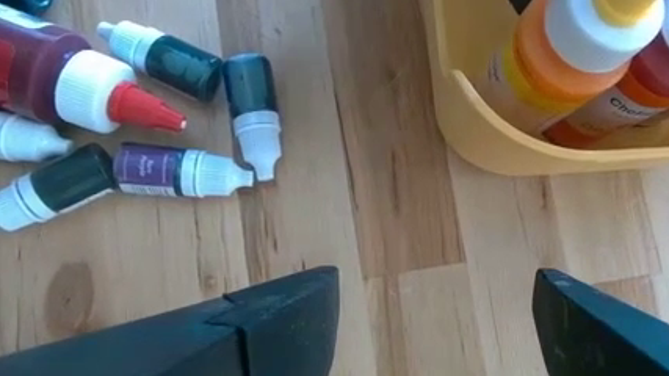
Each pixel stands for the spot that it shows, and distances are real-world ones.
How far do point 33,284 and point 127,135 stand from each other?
0.065 metres

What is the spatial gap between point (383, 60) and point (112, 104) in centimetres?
10.8

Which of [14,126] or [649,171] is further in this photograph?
[649,171]

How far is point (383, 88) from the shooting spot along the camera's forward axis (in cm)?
22.1

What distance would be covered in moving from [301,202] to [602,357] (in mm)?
149

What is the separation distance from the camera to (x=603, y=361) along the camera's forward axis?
0.073m

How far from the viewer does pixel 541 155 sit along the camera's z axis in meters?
0.142

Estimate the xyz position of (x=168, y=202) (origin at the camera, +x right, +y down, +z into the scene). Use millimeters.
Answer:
(-64, 6, 209)

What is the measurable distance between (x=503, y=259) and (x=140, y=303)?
14.6 centimetres

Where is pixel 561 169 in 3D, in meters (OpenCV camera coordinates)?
(0.078, -0.006, 0.168)

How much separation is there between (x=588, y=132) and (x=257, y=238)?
13.7 cm

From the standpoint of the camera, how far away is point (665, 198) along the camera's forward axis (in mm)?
215

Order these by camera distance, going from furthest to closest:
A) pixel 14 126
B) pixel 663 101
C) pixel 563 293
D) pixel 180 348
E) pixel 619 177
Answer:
pixel 619 177 > pixel 14 126 > pixel 663 101 > pixel 563 293 > pixel 180 348

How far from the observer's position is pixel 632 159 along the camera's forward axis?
13.9cm

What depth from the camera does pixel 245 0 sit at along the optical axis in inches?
8.92

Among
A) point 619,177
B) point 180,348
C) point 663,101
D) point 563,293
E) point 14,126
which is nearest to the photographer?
point 180,348

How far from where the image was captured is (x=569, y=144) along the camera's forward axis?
202 mm

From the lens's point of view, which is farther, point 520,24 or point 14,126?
point 14,126

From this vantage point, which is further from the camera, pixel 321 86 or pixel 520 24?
pixel 321 86

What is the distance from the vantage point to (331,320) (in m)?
0.097

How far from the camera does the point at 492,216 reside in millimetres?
211

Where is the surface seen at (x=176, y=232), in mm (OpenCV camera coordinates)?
(-61, 18, 207)
